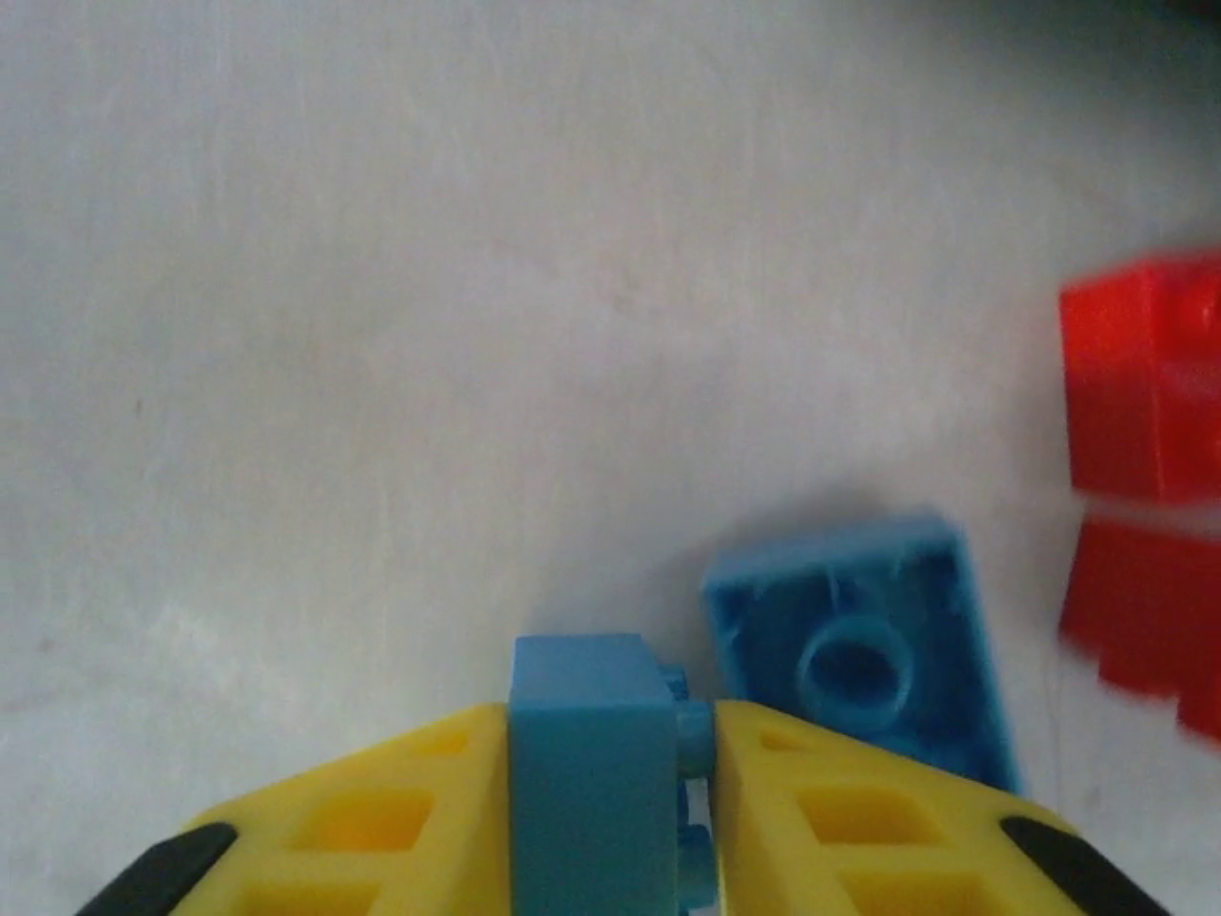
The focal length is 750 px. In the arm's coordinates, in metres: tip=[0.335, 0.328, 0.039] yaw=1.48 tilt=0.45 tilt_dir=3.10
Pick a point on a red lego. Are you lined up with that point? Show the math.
Red lego: at (1138, 325)
Where the gripper would land: (613, 743)
Offset right in the picture ~ 0.068 m
Offset up in the picture ~ 0.051 m
Picture right, in the arm's axes = (cos(yaw), sin(yaw)) = (cos(1.48), sin(1.48)) = (0.091, 0.996)
Picture up, in the arm's axes = (-sin(yaw), cos(yaw)) = (-0.996, 0.091)
Move = offset right * picture right + offset up * picture up = 0.068 * (0.091, 0.996) + 0.051 * (-0.996, 0.091) = (-0.045, 0.072) m
Target = tip + move = (0.335, 0.328) + (-0.045, 0.072) = (0.290, 0.400) m
Distance to move = sqrt((-0.045)**2 + 0.072**2) = 0.085 m
Lined up (within 0.02 m)? 0.085 >= 0.02, so no
